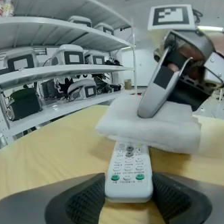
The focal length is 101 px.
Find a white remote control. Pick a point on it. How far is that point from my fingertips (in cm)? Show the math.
Where the fingertips would meet: pixel (134, 171), depth ≈ 11.0 cm
White remote control: pixel (129, 171), depth ≈ 9.8 cm
Forward = object depth - fingertip depth = 9.8 - 11.0 = -1.2 cm
Right of the fingertips ≈ -0.5 cm
Down from the fingertips ≈ -0.6 cm
Distance = sqrt(forward^2 + right^2 + down^2) = sqrt((-1.2)^2 + (-0.5)^2 + (-0.6)^2) = 1.4 cm
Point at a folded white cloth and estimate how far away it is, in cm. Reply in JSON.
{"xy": [151, 127], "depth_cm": 13.4}
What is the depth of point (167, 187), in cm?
7.0
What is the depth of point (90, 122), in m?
0.287
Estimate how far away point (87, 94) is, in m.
1.192
